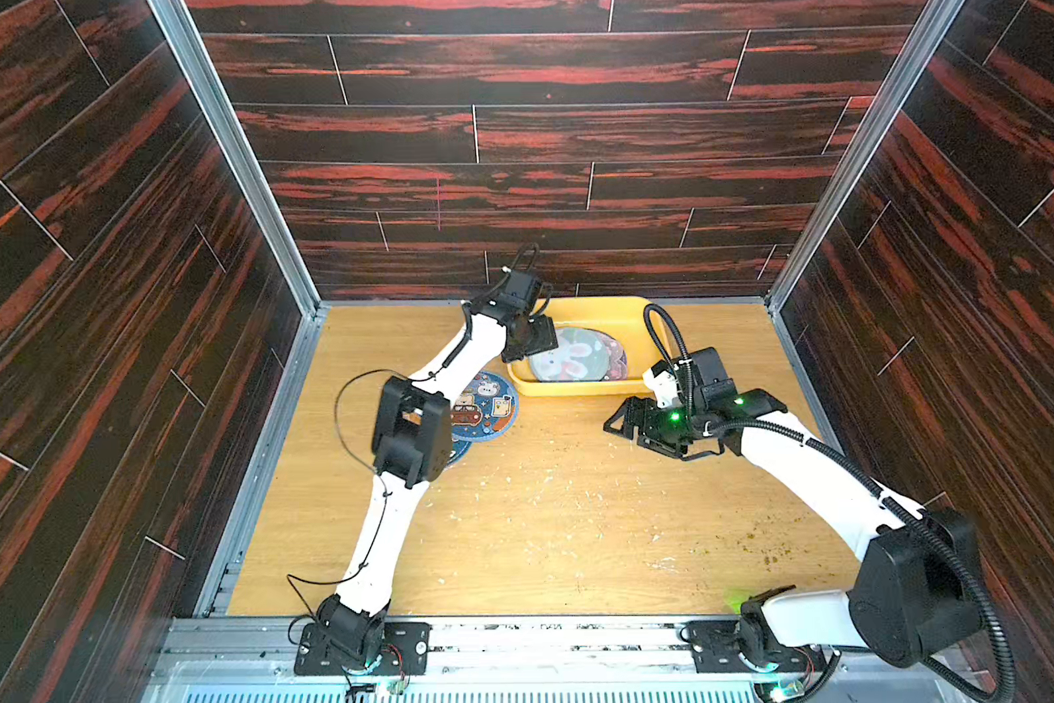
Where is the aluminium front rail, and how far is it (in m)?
(192, 661), 0.740 m
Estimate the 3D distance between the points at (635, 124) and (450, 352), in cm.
56.0
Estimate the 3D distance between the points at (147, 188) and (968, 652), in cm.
142.3
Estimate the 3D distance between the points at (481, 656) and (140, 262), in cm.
78.4
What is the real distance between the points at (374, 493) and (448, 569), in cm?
27.7
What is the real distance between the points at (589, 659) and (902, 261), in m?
0.841
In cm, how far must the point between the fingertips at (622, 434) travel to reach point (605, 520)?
16.7
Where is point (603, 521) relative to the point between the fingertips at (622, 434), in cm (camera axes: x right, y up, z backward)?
-2.8, -16.2, -3.3
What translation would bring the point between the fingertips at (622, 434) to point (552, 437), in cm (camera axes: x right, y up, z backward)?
-11.2, -3.2, -14.4
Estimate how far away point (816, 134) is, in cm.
91.5
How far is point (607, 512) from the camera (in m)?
0.887
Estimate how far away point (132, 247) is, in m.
0.694
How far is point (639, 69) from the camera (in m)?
0.817
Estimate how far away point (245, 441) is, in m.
0.980
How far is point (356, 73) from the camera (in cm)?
82.4
